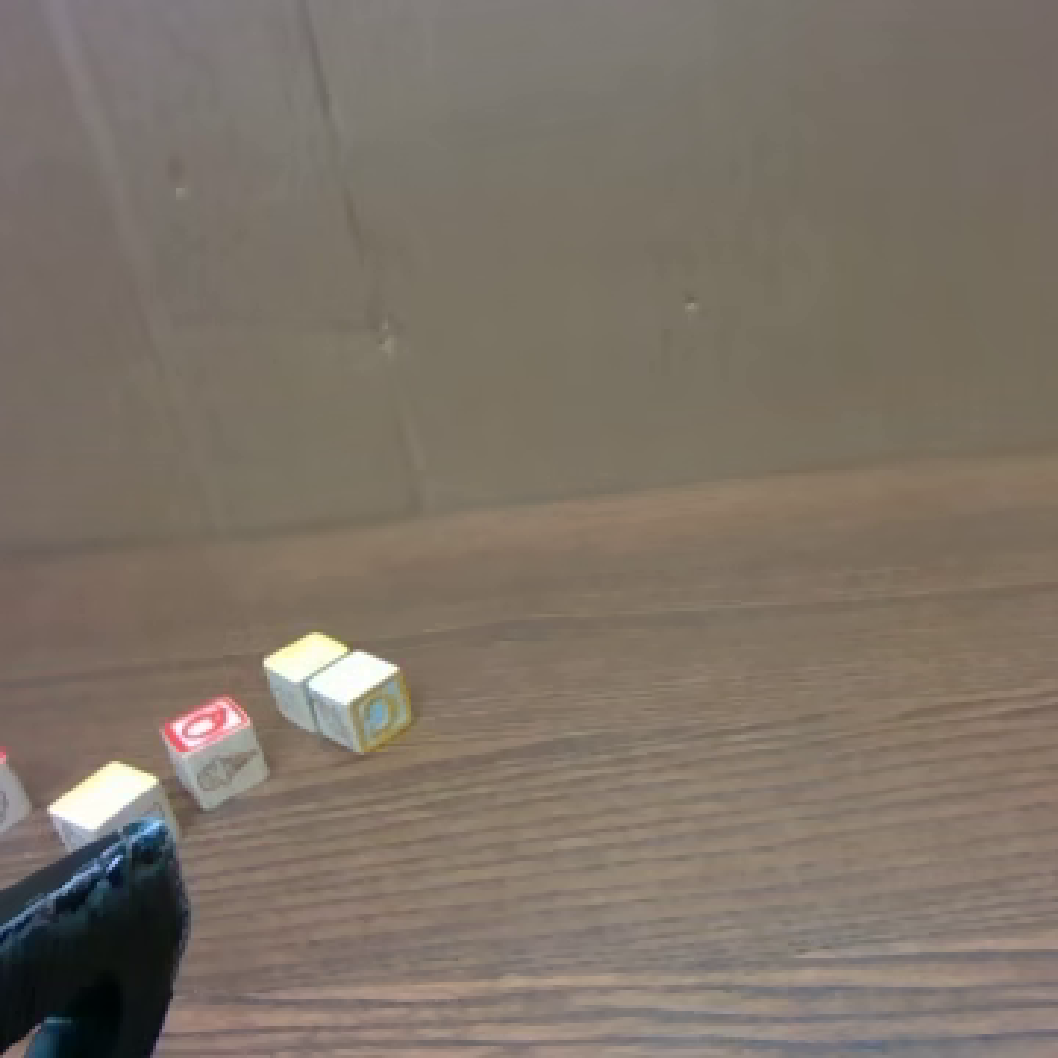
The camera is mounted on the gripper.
the cream cube seen at <362, 703>_width (centimetres) ... 4
the cream cube seen at <362, 703> z-depth (centimetres) ... 41
depth of the wooden block seen at <213, 745> (centimetres) ... 39
